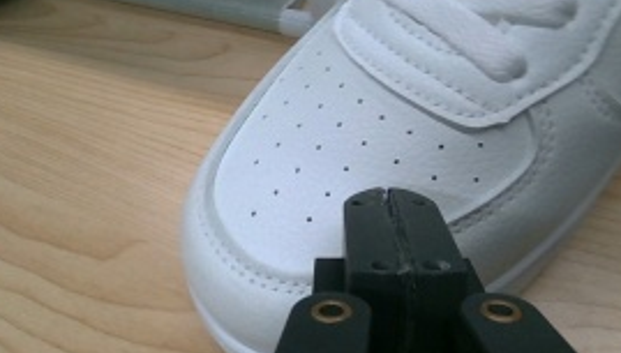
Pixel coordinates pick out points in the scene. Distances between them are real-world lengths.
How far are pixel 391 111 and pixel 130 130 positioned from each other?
0.463 ft

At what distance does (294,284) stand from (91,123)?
0.166 meters

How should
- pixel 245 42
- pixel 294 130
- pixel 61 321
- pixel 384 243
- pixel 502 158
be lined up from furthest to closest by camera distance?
pixel 245 42, pixel 61 321, pixel 294 130, pixel 502 158, pixel 384 243

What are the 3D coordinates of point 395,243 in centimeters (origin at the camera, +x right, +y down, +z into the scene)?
(1.5, 1.2, 8.6)

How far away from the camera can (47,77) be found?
26.1 centimetres

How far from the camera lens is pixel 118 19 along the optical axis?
269 millimetres

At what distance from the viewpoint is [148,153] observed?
218 mm

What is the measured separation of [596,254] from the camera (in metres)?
0.149

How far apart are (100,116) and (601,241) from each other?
21.1 centimetres

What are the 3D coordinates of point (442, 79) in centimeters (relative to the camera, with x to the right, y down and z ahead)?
(3.2, -2.3, 12.1)

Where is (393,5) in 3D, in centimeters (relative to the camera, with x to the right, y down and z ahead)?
(2.3, -4.7, 13.8)

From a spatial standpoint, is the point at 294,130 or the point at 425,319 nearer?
the point at 425,319

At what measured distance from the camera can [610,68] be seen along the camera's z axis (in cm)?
11.0

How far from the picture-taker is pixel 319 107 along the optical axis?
5.61 inches

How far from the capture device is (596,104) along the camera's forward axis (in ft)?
0.375

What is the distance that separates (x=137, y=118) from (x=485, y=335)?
0.199 m

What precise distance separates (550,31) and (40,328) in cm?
19.4

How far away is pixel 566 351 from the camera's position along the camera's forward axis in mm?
60

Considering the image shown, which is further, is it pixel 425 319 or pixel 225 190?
pixel 225 190

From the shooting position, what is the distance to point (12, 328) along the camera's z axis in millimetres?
192

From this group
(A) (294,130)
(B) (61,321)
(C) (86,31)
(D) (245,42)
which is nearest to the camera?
(A) (294,130)

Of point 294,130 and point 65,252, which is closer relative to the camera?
point 294,130
